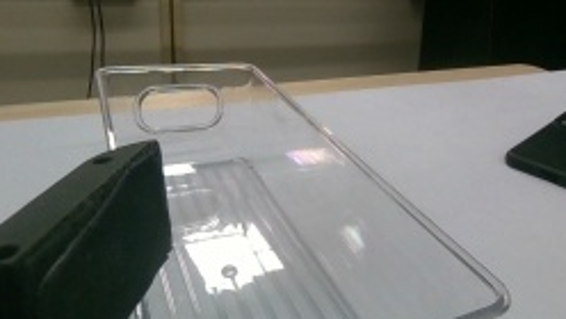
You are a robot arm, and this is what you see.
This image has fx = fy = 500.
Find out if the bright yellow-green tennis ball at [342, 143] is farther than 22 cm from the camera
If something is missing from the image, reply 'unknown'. unknown
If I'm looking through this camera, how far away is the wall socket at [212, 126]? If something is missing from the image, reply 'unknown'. unknown
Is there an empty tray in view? yes
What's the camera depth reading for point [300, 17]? 172.0 cm
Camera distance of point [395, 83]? 62.8 cm
